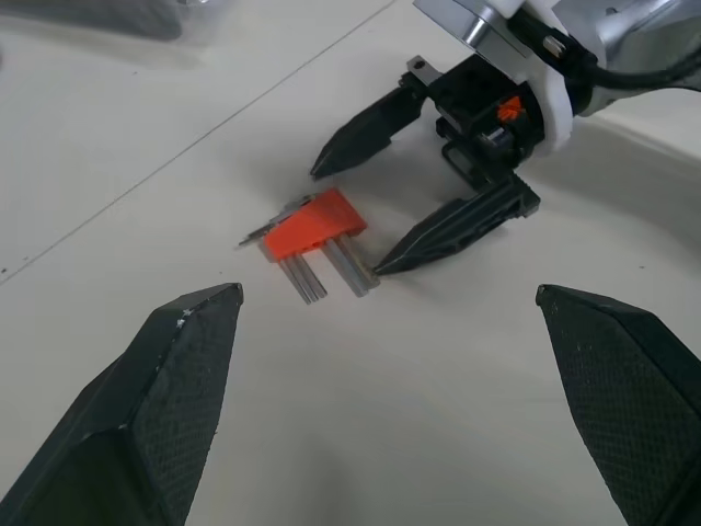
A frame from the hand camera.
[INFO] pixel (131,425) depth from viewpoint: 0.055 m
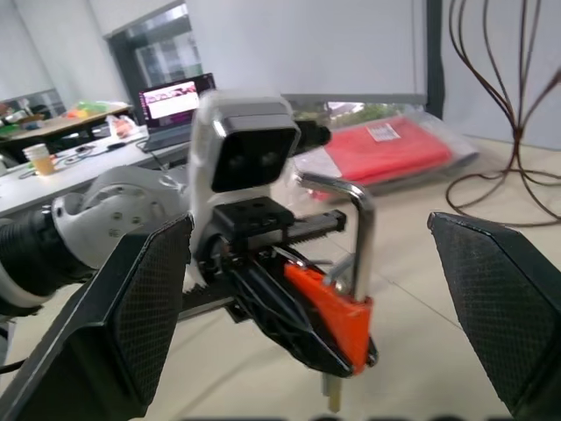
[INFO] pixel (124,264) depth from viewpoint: 0.070 m
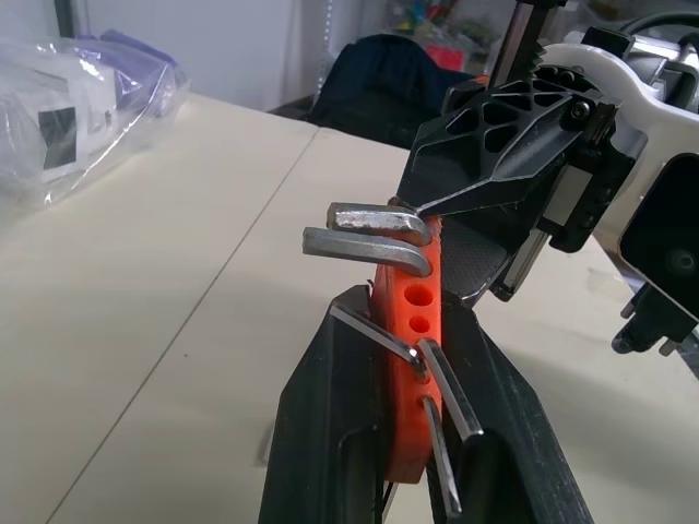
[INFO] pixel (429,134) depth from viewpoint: 0.095 m
